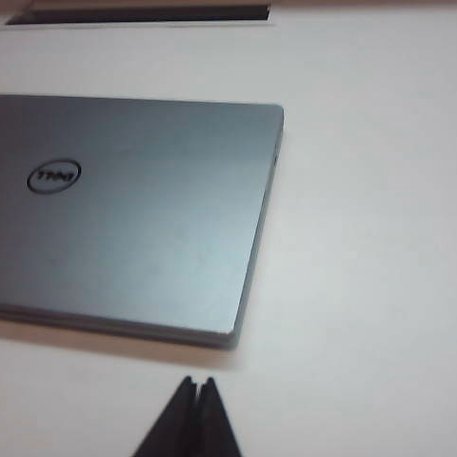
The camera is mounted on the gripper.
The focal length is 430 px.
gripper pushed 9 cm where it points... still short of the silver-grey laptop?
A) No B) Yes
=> B
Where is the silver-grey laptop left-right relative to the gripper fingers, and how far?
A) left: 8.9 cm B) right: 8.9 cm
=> A
